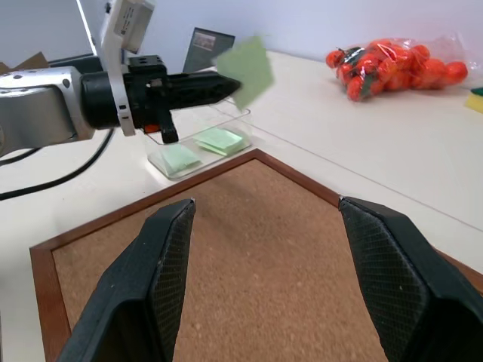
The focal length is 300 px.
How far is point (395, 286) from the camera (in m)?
0.07
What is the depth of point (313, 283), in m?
0.23
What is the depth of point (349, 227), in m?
0.10
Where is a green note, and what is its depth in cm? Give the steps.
Pixel: (248, 69)
Endpoints: (234, 45), (260, 93)
Apparent span = √((260 − 234)² + (93 − 45)²) = 55 px
Actual span ≈ 5.0 cm
Distance from the camera = focal length × actual span ÷ apparent span = 300 × 5.0 ÷ 55 = 27.3 cm
